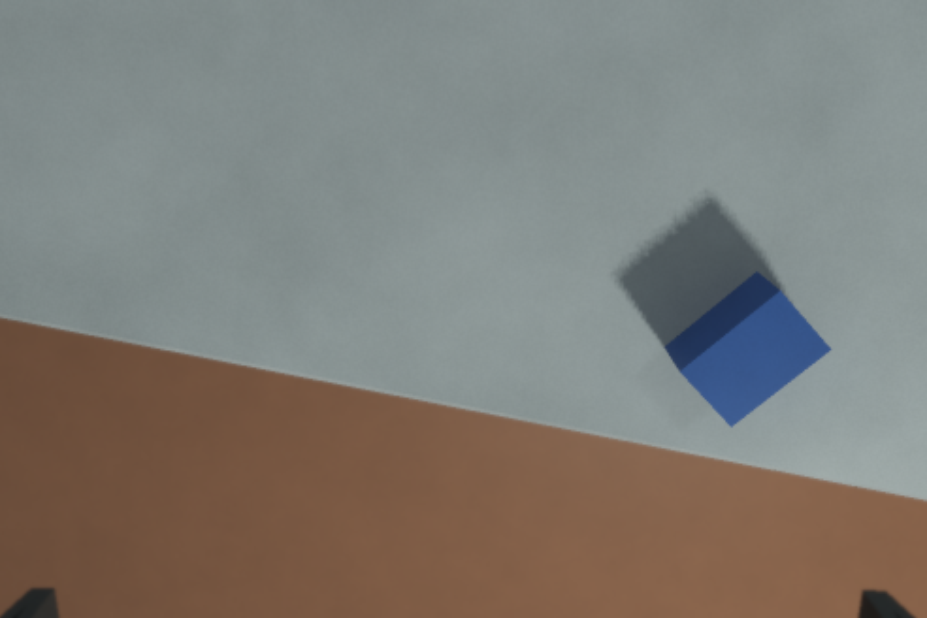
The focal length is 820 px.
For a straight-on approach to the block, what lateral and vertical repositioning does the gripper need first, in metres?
The offset is 0.069 meters to the right and 0.003 meters up.
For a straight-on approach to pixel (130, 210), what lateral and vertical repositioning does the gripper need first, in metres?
The offset is 0.082 meters to the left and 0.033 meters up.
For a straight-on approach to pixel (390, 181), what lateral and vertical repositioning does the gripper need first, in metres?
The offset is 0.017 meters to the left and 0.041 meters up.
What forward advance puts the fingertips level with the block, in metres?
About 0.093 meters.
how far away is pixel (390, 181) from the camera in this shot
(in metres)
It's roughly 0.203 meters from the lens.
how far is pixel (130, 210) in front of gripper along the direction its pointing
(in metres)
0.110 meters along the approach axis.
